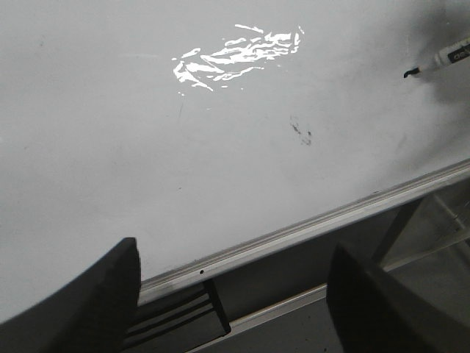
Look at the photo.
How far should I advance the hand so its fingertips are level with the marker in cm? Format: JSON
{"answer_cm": 22}
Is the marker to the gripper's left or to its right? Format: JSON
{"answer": "right"}
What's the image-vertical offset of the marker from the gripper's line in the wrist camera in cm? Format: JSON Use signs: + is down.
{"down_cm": -5}
